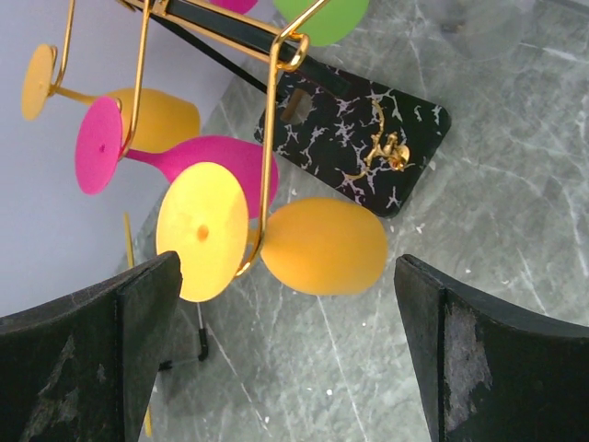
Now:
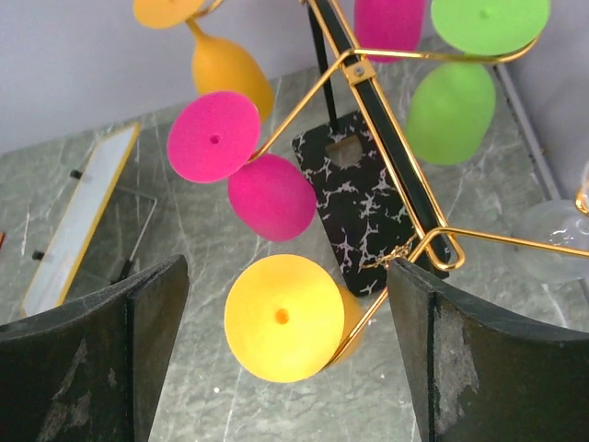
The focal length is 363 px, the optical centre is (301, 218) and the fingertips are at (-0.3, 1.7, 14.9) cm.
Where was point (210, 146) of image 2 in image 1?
[101, 155]
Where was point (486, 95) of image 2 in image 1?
out of view
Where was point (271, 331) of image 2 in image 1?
[200, 252]
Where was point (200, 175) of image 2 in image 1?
[102, 180]
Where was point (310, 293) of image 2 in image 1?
[212, 192]
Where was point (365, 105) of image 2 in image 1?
[187, 19]
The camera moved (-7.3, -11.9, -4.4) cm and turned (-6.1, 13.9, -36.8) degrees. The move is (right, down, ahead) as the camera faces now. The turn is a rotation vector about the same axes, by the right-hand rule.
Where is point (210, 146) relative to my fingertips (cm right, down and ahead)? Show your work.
In image 1: (101, 155)
Lens distortion: small
Without the rotation = (101, 155) rotated by (6.1, -13.9, 36.8) degrees = (75, -61)
Shift in y = -61 - 146 = -207 px
Pixels from centre = -61 - 218 = -279 px
Depth = (focal length × move down - pixels from centre × move ahead) / shift = (363 × (-11.9) - (-279) × (-4.4)) / (-207) = (-4319.7 - 1227.6) / (-207) = -5547.3 / (-207) = 26.8 cm
Right of the camera = (x - centre x) × depth / focal length = (210 - 301) × 26.8 / 363 = -6.7 cm
Down from the camera = (y - centre y) × depth / focal length = (146 - 218) × 26.8 / 363 = -5.3 cm
From the fingertips = (right, down, depth) - fingertips = (-6.7, -5.3, 26.8) - (-0.3, 1.7, 14.9) = (-6.4, -7.0, 11.9) cm
Between the fingers? no
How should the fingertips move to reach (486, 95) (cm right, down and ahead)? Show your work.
In image 1: out of view, so can't triangulate
Estimated depth ≈ 30.8 cm
Right of the camera ≈ 15.9 cm
Down from the camera ≈ -10.6 cm
From the fingertips = (right, down, depth) - fingertips = (15.9, -10.6, 30.8) - (-0.3, 1.7, 14.9) = (16.2, -12.3, 15.9) cm
Between the fingers? no
